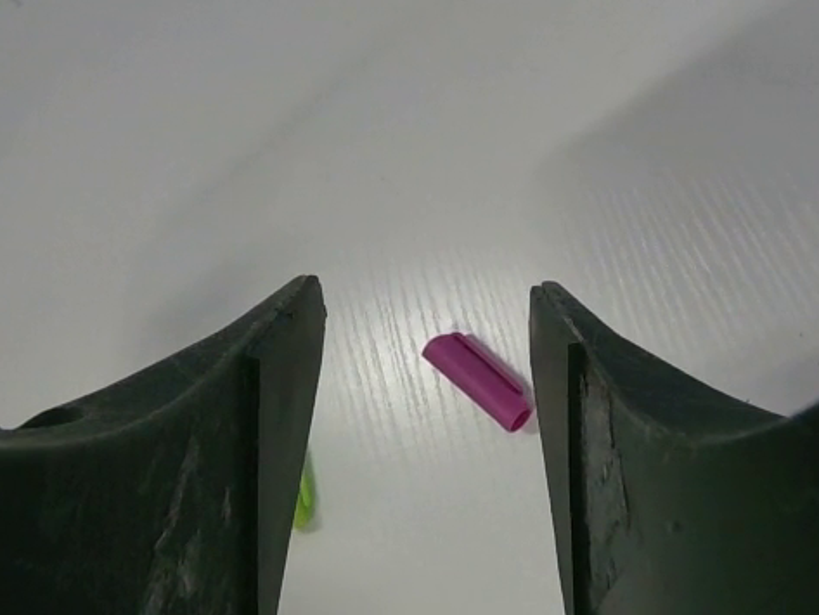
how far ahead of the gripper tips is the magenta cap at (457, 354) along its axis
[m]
0.027 metres.
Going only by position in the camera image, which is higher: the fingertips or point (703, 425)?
The fingertips.
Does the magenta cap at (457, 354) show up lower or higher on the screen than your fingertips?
Lower.
